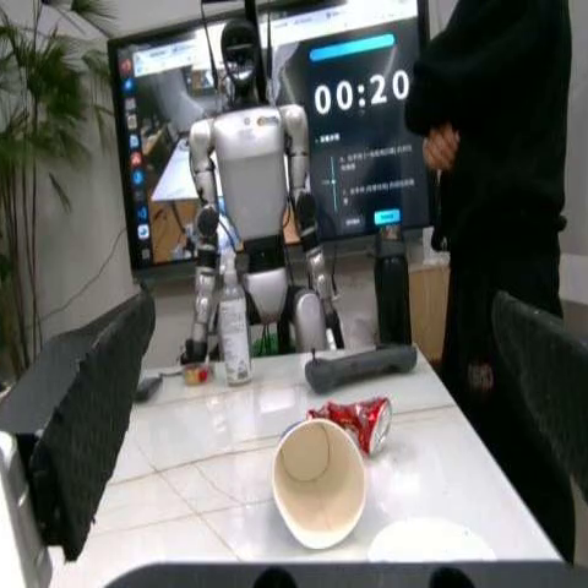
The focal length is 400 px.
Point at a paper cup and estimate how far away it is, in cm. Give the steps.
Location: (319, 483)
Endpoints: (272, 483), (365, 483)
Apparent size = 365 − 272 = 93 px
Actual size ≈ 8.9 cm
Depth = focal length × actual size ÷ apparent size = 400 × 8.9 ÷ 93 = 38.3 cm
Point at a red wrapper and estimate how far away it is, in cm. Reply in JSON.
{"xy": [368, 419], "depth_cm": 48.9}
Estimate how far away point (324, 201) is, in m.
2.44
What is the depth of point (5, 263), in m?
2.62
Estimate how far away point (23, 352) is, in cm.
269.6
